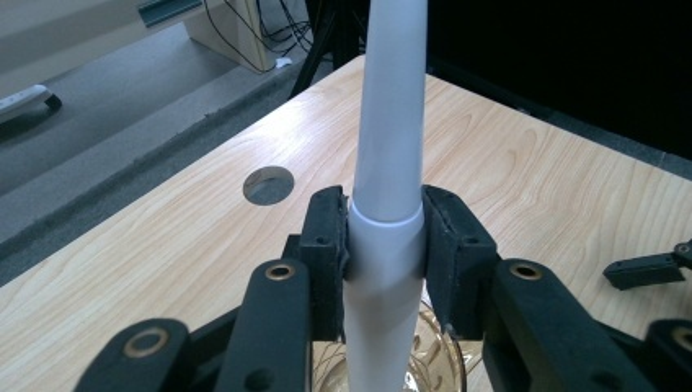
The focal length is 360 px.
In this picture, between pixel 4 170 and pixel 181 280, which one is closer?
pixel 181 280

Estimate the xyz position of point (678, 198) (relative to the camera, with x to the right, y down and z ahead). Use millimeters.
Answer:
(289, 2, 307)

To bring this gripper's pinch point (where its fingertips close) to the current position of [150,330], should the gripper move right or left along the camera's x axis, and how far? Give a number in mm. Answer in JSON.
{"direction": "left", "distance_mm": 42}

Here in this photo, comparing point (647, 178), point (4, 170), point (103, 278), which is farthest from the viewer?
point (4, 170)

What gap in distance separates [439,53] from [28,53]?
128.8 centimetres

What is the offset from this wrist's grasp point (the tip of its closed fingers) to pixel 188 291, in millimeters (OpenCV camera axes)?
(-132, 67, 161)

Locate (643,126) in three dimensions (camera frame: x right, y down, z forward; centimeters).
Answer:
(84.9, -19.9, 100.2)

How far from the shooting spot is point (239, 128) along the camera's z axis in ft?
4.39

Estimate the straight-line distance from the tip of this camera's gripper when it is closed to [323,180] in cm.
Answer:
23.0

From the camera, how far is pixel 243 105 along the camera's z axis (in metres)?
1.43

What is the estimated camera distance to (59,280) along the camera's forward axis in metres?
0.29

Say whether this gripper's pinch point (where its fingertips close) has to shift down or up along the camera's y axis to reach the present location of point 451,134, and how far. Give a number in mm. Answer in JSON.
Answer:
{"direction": "up", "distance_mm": 72}

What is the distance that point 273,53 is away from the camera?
1649 mm

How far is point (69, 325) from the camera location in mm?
262

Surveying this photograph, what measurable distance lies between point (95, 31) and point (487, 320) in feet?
4.42

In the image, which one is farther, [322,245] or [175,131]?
[175,131]

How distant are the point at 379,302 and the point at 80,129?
166.8cm

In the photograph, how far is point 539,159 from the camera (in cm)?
34.4

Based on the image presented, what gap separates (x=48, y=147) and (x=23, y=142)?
11.7cm

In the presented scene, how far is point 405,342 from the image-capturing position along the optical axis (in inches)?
4.70

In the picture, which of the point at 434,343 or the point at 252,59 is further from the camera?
the point at 252,59

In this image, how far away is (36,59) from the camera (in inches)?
38.58

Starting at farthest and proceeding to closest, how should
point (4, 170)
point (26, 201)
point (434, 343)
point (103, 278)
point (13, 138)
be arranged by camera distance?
point (13, 138) → point (4, 170) → point (26, 201) → point (103, 278) → point (434, 343)

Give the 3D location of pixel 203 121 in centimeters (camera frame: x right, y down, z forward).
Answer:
(-55.5, -28.9, 137.0)

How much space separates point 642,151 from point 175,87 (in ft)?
5.79

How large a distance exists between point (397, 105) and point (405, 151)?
0.42 inches

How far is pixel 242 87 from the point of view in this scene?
1.50 metres
